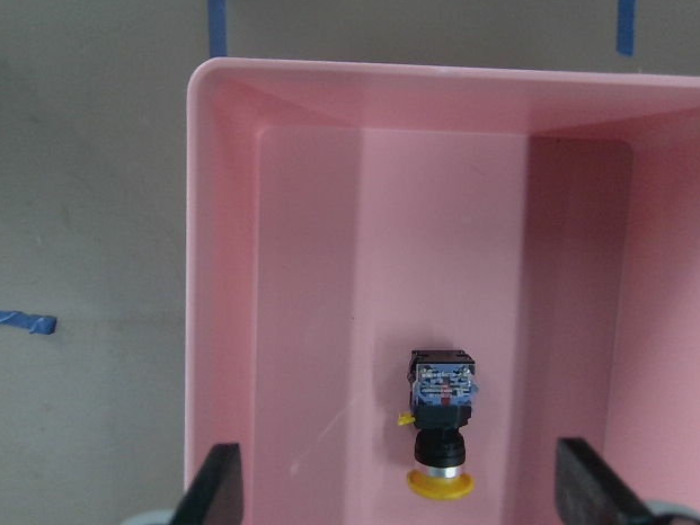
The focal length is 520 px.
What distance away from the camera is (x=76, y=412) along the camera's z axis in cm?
31.8

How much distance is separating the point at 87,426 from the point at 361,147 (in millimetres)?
236

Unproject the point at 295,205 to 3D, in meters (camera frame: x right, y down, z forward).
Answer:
(-0.031, -0.033, 0.302)

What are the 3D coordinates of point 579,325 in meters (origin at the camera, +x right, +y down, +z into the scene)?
(0.137, 0.037, 0.309)

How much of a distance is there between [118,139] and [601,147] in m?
0.278

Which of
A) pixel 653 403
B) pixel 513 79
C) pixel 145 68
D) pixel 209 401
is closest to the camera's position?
pixel 513 79

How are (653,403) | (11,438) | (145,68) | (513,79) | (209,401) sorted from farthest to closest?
(11,438)
(145,68)
(653,403)
(209,401)
(513,79)

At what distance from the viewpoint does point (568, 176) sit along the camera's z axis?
301mm

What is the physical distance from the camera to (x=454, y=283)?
1.007ft

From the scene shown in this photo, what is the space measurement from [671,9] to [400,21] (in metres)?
0.153

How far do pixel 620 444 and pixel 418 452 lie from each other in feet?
0.397

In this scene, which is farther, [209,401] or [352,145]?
[352,145]

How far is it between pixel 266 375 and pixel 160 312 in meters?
0.073

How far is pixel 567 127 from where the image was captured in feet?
0.912

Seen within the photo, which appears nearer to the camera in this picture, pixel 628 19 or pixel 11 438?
pixel 628 19

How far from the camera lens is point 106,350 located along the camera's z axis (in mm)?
315

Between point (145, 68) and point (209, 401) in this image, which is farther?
point (145, 68)

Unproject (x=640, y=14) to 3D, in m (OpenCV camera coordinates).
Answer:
(0.164, -0.140, 0.293)

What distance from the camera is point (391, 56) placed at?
296mm

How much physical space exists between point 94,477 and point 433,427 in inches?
8.29

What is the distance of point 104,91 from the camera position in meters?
0.300

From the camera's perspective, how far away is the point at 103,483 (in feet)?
1.057

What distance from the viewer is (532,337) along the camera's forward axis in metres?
0.310
